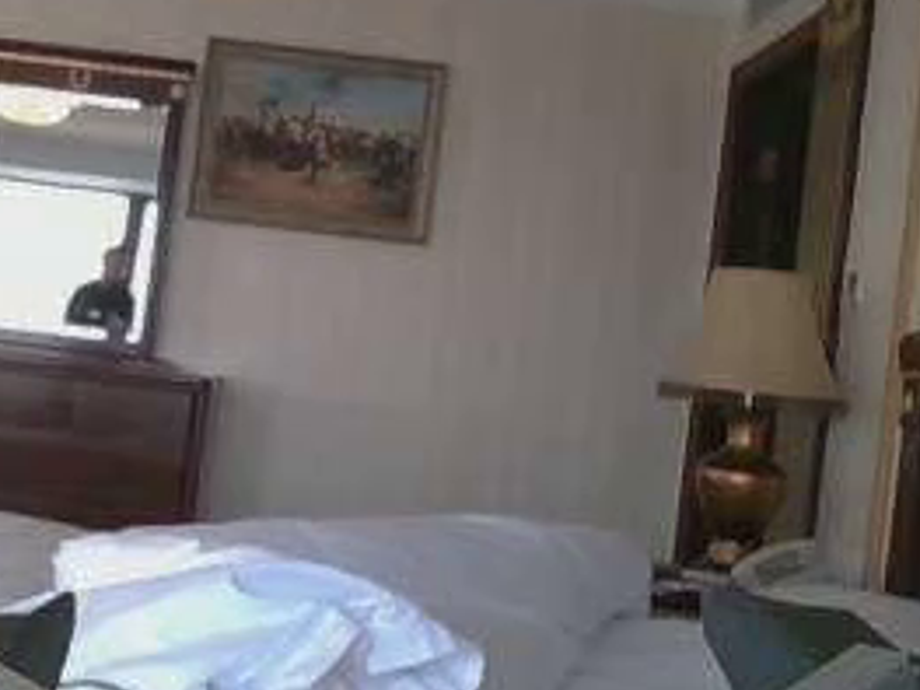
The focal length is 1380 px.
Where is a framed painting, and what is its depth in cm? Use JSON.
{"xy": [316, 141], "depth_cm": 445.3}
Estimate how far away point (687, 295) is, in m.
4.439
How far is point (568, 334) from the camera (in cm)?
444.2
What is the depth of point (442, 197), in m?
4.454
